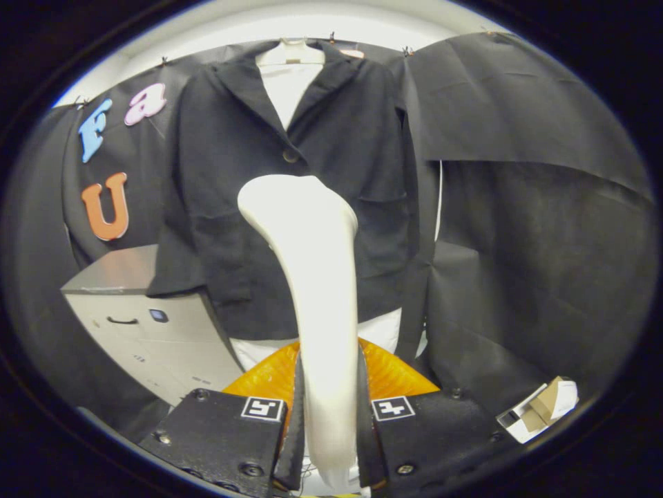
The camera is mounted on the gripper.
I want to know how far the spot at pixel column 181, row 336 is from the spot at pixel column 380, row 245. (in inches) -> around 18.0 in
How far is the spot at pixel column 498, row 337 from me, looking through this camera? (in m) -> around 0.649 m
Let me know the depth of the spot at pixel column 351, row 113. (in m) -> around 0.293 m
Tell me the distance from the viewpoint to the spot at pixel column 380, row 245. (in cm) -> around 34.7 cm
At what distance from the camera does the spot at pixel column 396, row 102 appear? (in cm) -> around 30.6 cm
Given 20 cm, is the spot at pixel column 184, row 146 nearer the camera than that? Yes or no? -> no
